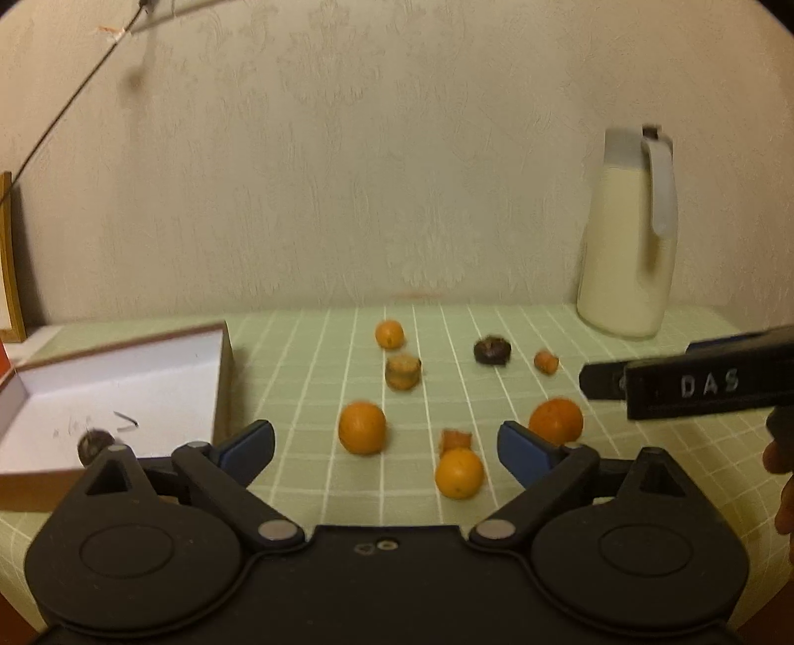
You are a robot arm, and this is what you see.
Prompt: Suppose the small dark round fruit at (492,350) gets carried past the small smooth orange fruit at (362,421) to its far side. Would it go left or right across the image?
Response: left

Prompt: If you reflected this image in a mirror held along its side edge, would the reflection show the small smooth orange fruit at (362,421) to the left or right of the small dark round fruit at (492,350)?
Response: right

